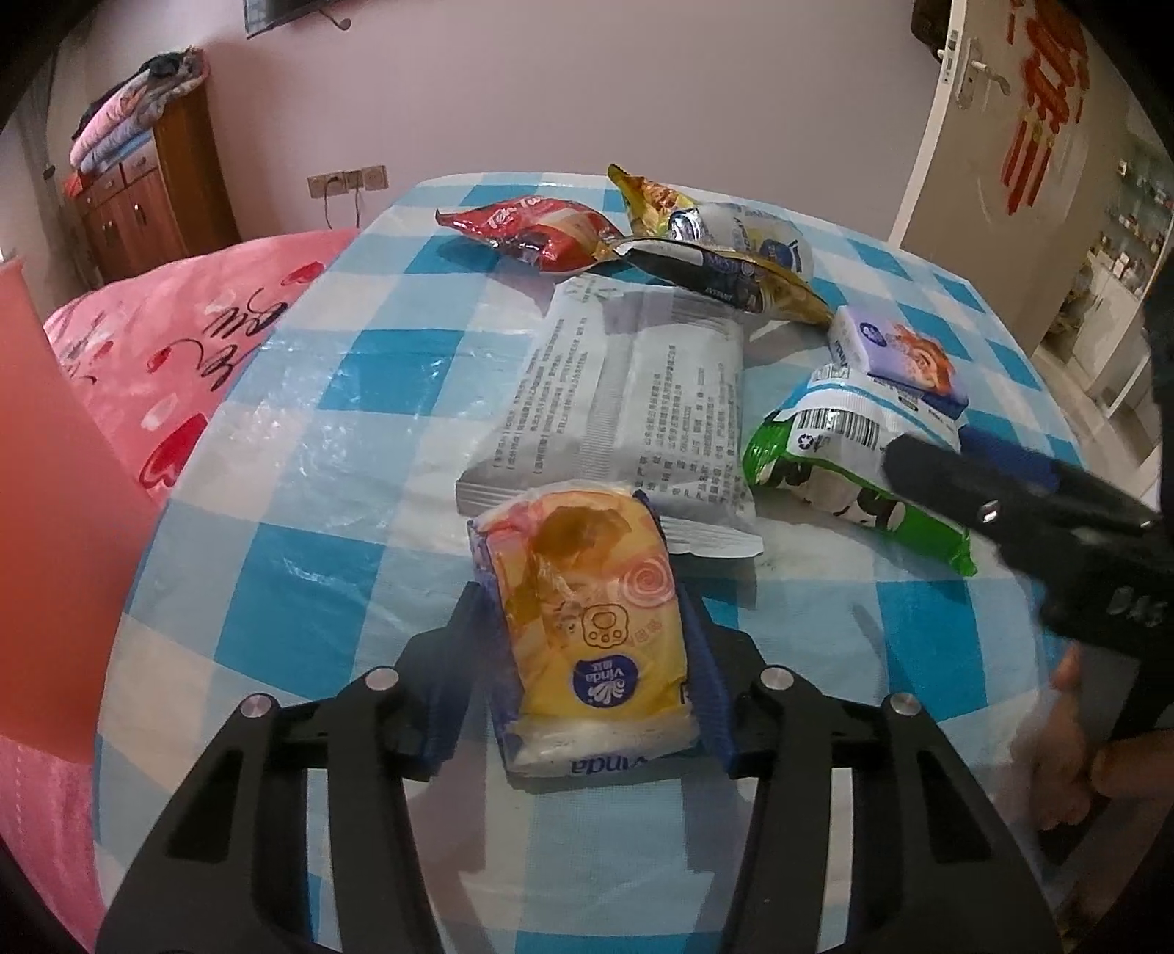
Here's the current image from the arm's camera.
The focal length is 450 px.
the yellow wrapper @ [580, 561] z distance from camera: 0.120 m
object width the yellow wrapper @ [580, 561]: 0.044 m
